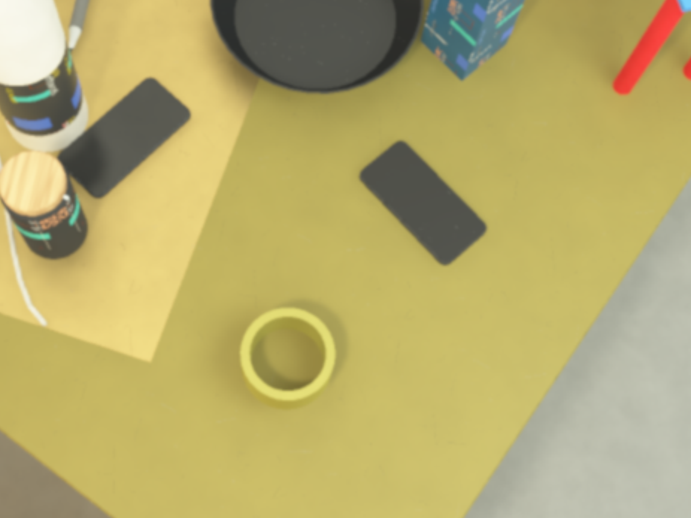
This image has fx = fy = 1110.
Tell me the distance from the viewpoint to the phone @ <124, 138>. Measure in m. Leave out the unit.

1.2

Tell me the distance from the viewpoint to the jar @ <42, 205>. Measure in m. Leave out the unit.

1.0

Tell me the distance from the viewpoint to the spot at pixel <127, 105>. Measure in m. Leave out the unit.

1.2

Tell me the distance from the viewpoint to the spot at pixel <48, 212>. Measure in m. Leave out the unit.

1.1

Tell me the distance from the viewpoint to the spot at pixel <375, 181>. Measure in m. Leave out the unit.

1.2

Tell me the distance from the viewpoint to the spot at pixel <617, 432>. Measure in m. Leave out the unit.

1.8

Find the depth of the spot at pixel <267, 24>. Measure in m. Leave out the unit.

1.3

